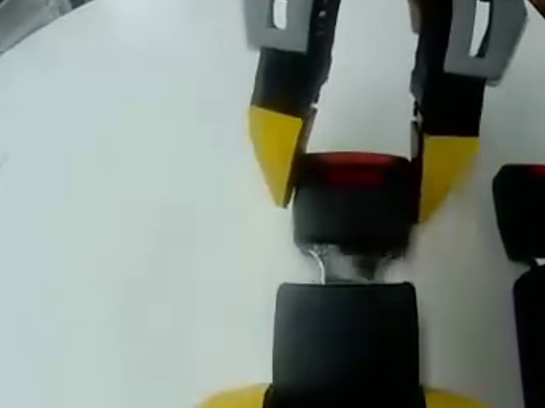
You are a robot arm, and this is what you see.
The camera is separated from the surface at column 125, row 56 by 0.30m.
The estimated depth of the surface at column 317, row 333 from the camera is 0.10m.
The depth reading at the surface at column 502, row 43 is 0.09m.
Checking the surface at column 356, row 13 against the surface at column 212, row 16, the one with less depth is the surface at column 356, row 13.
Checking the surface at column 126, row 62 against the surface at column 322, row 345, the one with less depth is the surface at column 322, row 345.
